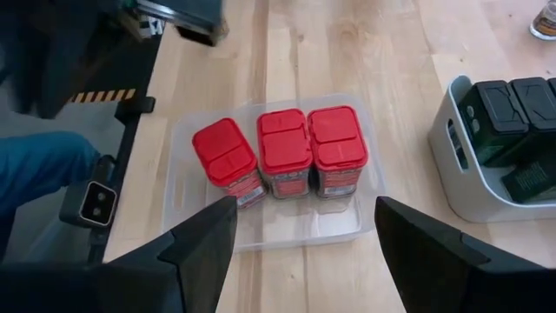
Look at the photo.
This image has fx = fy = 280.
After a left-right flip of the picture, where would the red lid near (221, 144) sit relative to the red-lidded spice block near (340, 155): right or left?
right

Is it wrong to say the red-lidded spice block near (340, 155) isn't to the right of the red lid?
yes

